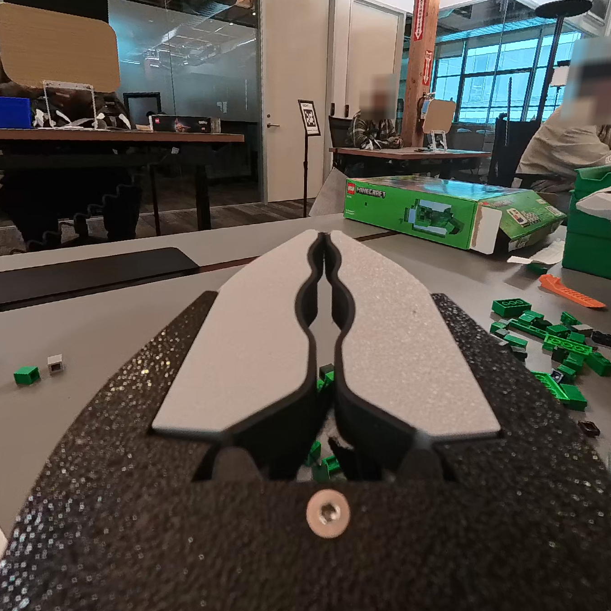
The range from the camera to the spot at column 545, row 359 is 0.29 m.
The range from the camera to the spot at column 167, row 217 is 3.54 m.
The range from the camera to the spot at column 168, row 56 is 3.20 m.
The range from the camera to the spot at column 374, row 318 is 0.09 m.
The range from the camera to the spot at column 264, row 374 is 0.08 m.
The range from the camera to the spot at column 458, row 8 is 4.04 m.
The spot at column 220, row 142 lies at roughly 1.69 m from the camera.
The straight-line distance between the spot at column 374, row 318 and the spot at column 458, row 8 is 5.77 m.
